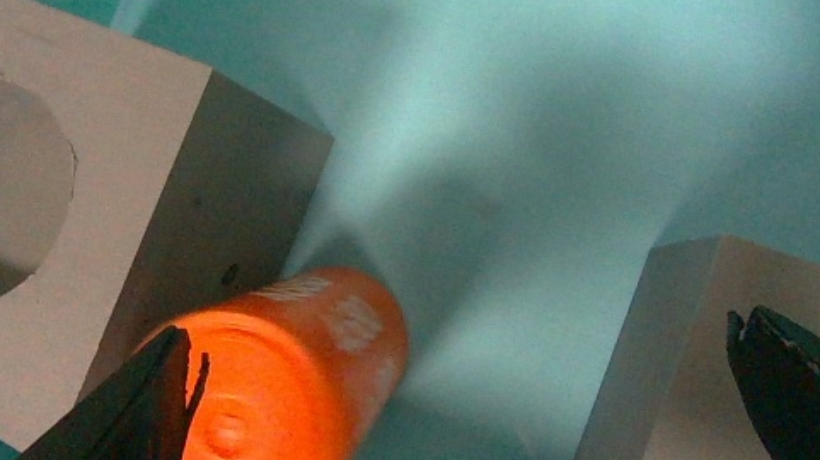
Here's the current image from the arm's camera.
Q: Move the end effector until it points at the orange cylinder at 280,406 — how far in each direction, sideways and vertical (centimetres)?
A: 2.7 cm left, then 3.1 cm down.
Q: From the tips of the fingers, how far forward along the approach axis is the orange cylinder at 280,406 (centimetres)?
A: 1.3 cm.
